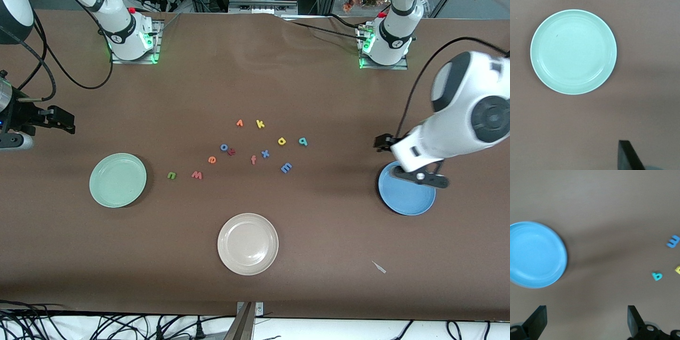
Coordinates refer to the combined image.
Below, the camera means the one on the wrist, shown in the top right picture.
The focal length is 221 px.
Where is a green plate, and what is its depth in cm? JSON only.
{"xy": [574, 52], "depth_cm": 52.7}
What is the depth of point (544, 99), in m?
0.559
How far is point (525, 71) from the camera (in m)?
0.544
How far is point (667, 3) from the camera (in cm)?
50.4
